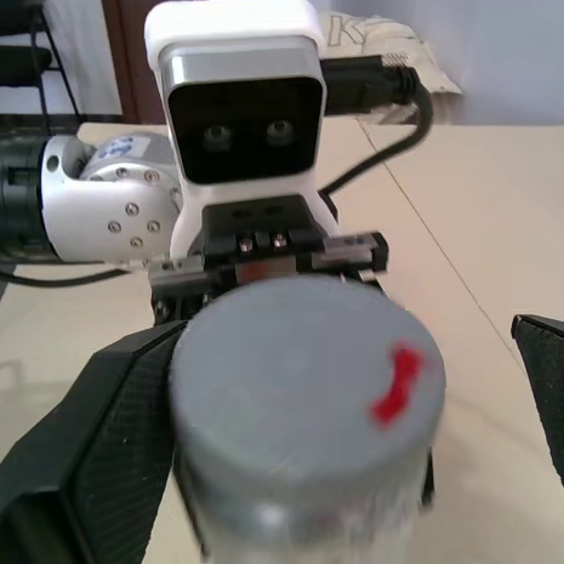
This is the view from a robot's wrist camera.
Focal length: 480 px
[request] How wide do my fingers need to spread to hold the round grey ribbed lid at (283, 366)?
Options: 2.9 centimetres | 4.5 centimetres
[reply] 4.5 centimetres
[request] Where along the depth axis is the round grey ribbed lid at (283, 366), counting from the camera?
Options: 3.8 centimetres | 8.2 centimetres | 1.7 centimetres
[reply] 8.2 centimetres
